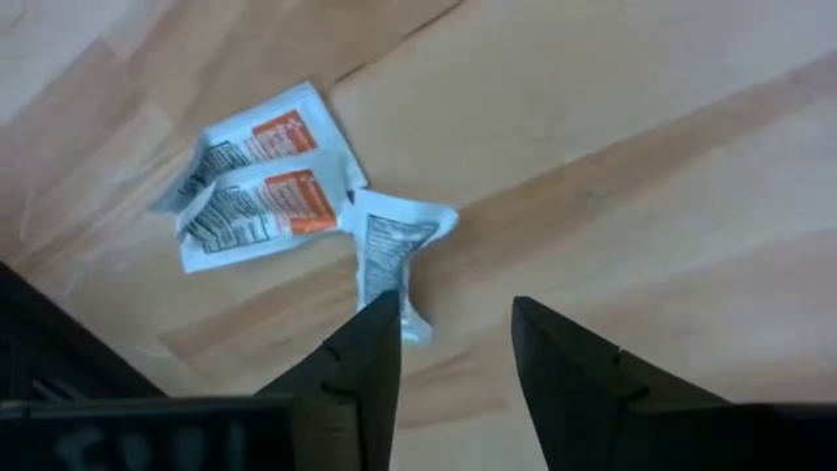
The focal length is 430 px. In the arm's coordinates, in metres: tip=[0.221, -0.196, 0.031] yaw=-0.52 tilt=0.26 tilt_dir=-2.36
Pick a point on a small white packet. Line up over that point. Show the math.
Small white packet: at (396, 223)
Going straight down, the gripper lands at: (460, 235)
Error right in the image ≈ -0.019 m
Error up in the image ≈ 0.010 m
Image right, in the arm's axes = (cos(yaw), sin(yaw)) = (cos(-0.52), sin(-0.52)) = (0.868, -0.497)
Image up, in the arm's axes = (-sin(yaw), cos(yaw)) = (0.497, 0.868)
Move = error right * image right + error up * image up = -0.019 * (0.868, -0.497) + 0.010 * (0.497, 0.868) = (-0.012, 0.018) m
Target = tip + move = (0.221, -0.196) + (-0.012, 0.018) = (0.209, -0.178) m
Length of the move = sqrt((-0.012)^2 + 0.018^2) = 0.022 m
Lined up before moving (within 0.02 m)? 0.022 >= 0.02, so no
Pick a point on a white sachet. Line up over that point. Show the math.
White sachet: at (275, 203)
Going straight down, the gripper lands at: (460, 235)
Error right in the image ≈ -0.058 m
Error up in the image ≈ 0.011 m
Image right, in the arm's axes = (cos(yaw), sin(yaw)) = (cos(-0.52), sin(-0.52)) = (0.868, -0.497)
Image up, in the arm's axes = (-sin(yaw), cos(yaw)) = (0.497, 0.868)
Move = error right * image right + error up * image up = -0.058 * (0.868, -0.497) + 0.011 * (0.497, 0.868) = (-0.045, 0.038) m
Target = tip + move = (0.221, -0.196) + (-0.045, 0.038) = (0.176, -0.158) m
Length of the move = sqrt((-0.045)^2 + 0.038^2) = 0.059 m
Lined up before moving (within 0.02 m)? 0.059 >= 0.02, so no
